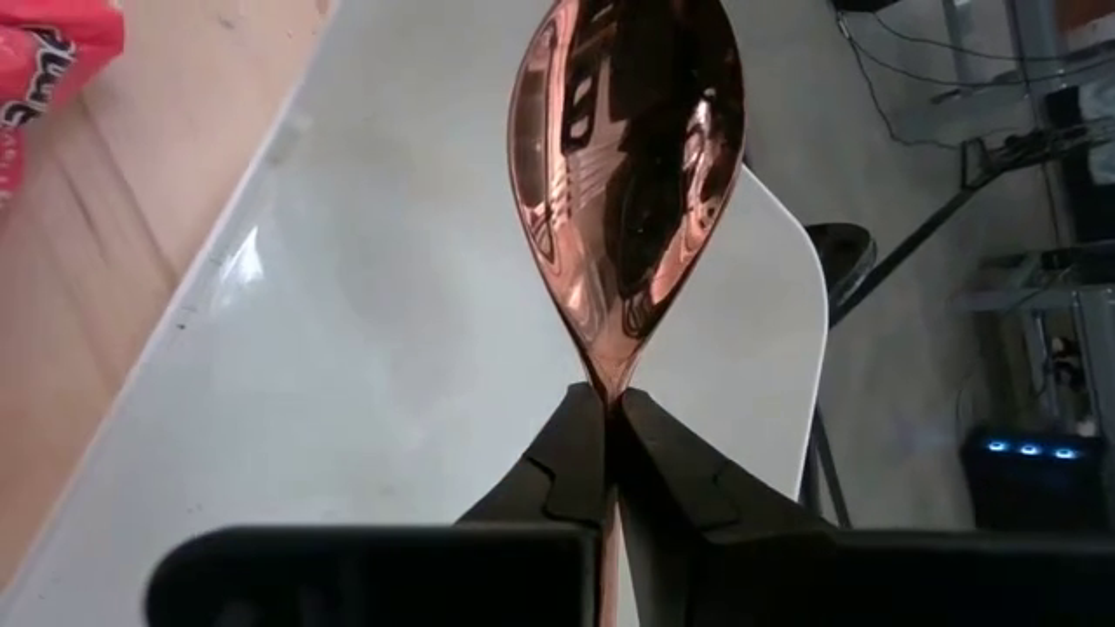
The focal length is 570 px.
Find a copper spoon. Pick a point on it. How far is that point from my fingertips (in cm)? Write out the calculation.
Where the fingertips would meet: at (612, 411), depth ≈ 10.9 cm
Copper spoon: at (624, 124), depth ≈ 9.2 cm
Forward = object depth - fingertip depth = 9.2 - 10.9 = -1.7 cm
Right of the fingertips ≈ 0.0 cm
Down from the fingertips ≈ -5.0 cm
Total distance = √(forward² + right² + down²) = √((-1.7)² + 0.0² + (-5.0)²) = 5.3 cm
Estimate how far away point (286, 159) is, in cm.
14.9
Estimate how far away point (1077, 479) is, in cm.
247.6
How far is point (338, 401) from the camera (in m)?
0.15
